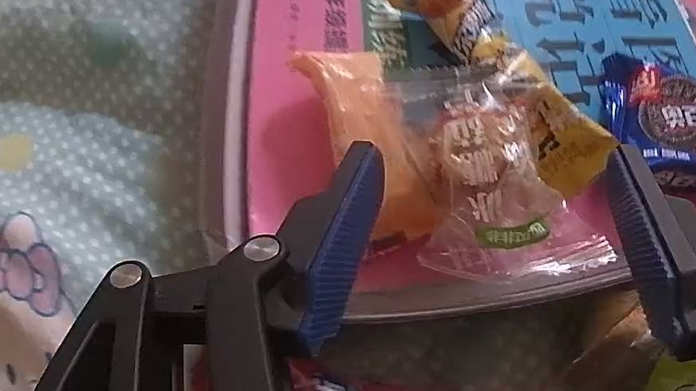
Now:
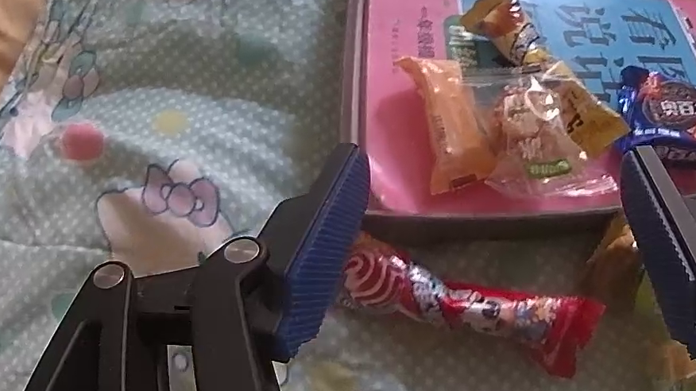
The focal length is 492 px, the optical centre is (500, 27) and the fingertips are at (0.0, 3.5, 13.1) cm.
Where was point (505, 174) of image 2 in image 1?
[450, 243]
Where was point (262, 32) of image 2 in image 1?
[120, 20]
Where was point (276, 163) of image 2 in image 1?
[134, 212]
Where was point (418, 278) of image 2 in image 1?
out of view
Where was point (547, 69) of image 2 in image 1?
[506, 67]
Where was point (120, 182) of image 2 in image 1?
out of view
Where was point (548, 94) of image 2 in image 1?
[510, 113]
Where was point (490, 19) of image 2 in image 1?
out of view
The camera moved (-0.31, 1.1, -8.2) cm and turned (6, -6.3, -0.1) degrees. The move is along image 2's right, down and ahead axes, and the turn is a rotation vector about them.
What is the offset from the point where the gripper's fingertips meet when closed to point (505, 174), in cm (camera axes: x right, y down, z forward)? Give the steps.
Match in image 1: (450, 243)
Lens distortion: significant, but it mostly cancels in the depth
With the camera's turn undone = (450, 243) rotated by (-6, 6.3, 0.1) degrees = (503, 306)
Parallax in y = 306 − 174 = 132 px
Pixels from centre = 306 − 27 = 279 px
Depth = (focal length × move down − pixels from centre × move ahead) / parallax = (492 × 1.1 − 279 × (-8.2)) / 132 = (541.2 − (-2287.8)) / 132 = 2829 / 132 = 21.4 cm
Right of the camera ≈ 0.3 cm
Down from the camera ≈ 6.6 cm
From the fingertips = (right, down, depth) − fingertips = (0.3, 6.6, 21.4) − (0.0, 3.5, 13.1) = (0.3, 3.1, 8.3) cm
Would closing now pinch that exact spot? no
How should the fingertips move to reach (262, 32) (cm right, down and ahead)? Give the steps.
Match in image 1: (120, 20)
Lens distortion: too large to triangulate
Estimated depth ≈ 25.3 cm
Right of the camera ≈ -13.3 cm
Down from the camera ≈ 0.3 cm
From the fingertips = (right, down, depth) − fingertips = (-13.3, 0.3, 25.3) − (0.0, 3.5, 13.1) = (-13.3, -3.2, 12.2) cm
Would closing now pinch that exact spot? no
